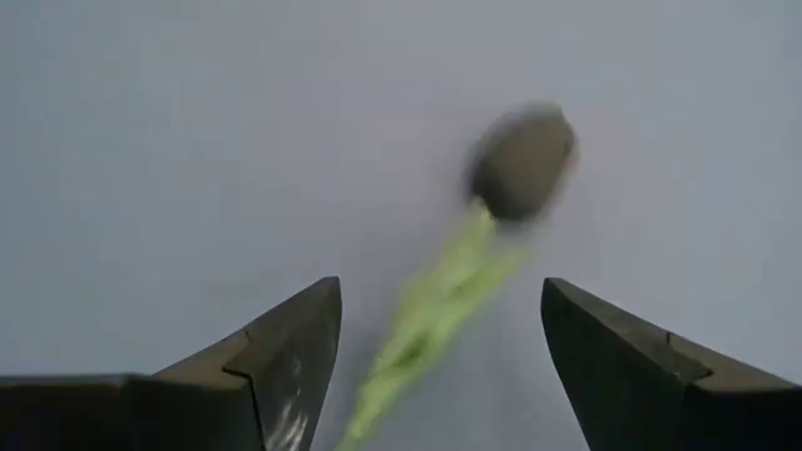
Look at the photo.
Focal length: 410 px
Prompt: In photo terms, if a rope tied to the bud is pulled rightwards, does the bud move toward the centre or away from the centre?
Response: away from the centre

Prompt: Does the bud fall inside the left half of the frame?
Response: no

